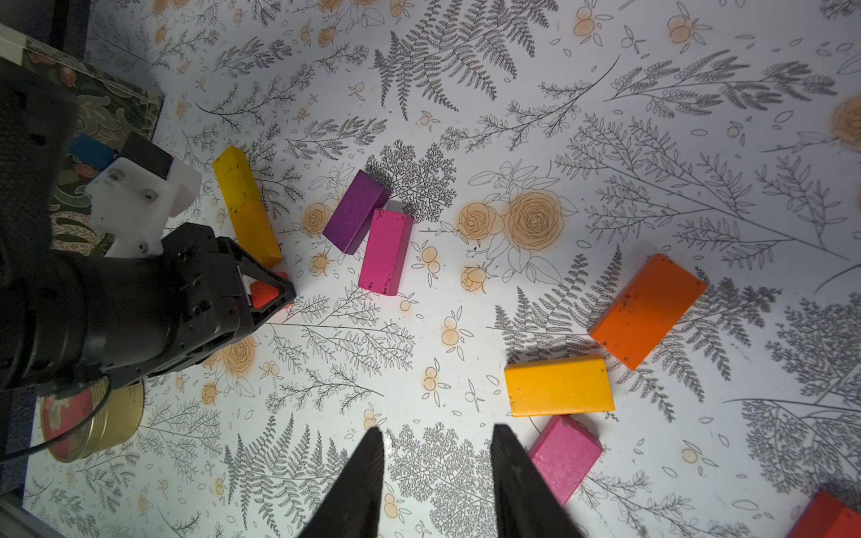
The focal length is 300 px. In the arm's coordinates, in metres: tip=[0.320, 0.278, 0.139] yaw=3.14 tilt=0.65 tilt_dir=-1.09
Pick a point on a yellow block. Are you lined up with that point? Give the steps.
Yellow block: at (563, 385)
Spot straight below the gripper: (495, 367)
Error right in the picture ~ 0.044 m
Error up in the picture ~ -0.005 m
Picture right, in the arm's axes = (cos(yaw), sin(yaw)) = (cos(3.14), sin(3.14)) = (-1.000, 0.002)
Picture up, in the arm's axes = (-sin(yaw), cos(yaw)) = (-0.002, -1.000)
Move = error right * picture right + error up * picture up = 0.044 * (-1.000, 0.002) + (-0.005) * (-0.002, -1.000) = (-0.044, 0.005) m
Target = tip + move = (0.320, 0.278) + (-0.044, 0.005) = (0.276, 0.283) m
Length of the move = sqrt((-0.044)**2 + 0.005**2) = 0.044 m
Lined up (within 0.02 m)? 0.044 >= 0.02, so no
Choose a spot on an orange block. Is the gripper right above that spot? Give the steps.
Orange block: at (662, 292)
Spot straight below the gripper: (495, 367)
Error right in the picture ~ 0.098 m
Error up in the picture ~ 0.048 m
Picture right, in the arm's axes = (cos(yaw), sin(yaw)) = (cos(3.14), sin(3.14)) = (-1.000, 0.002)
Picture up, in the arm's axes = (-sin(yaw), cos(yaw)) = (-0.002, -1.000)
Move = error right * picture right + error up * picture up = 0.098 * (-1.000, 0.002) + 0.048 * (-0.002, -1.000) = (-0.098, -0.048) m
Target = tip + move = (0.320, 0.278) + (-0.098, -0.048) = (0.222, 0.230) m
Length of the move = sqrt((-0.098)**2 + (-0.048)**2) = 0.109 m
Lined up (within 0.02 m)? 0.109 >= 0.02, so no
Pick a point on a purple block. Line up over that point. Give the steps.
Purple block: at (366, 195)
Spot straight below the gripper: (495, 367)
Error right in the picture ~ -0.097 m
Error up in the picture ~ 0.122 m
Picture right, in the arm's axes = (cos(yaw), sin(yaw)) = (cos(3.14), sin(3.14)) = (-1.000, 0.002)
Picture up, in the arm's axes = (-sin(yaw), cos(yaw)) = (-0.002, -1.000)
Move = error right * picture right + error up * picture up = -0.097 * (-1.000, 0.002) + 0.122 * (-0.002, -1.000) = (0.097, -0.122) m
Target = tip + move = (0.320, 0.278) + (0.097, -0.122) = (0.417, 0.156) m
Length of the move = sqrt(0.097**2 + (-0.122)**2) = 0.156 m
Lined up before the move (within 0.02 m)? 0.156 >= 0.02, so no
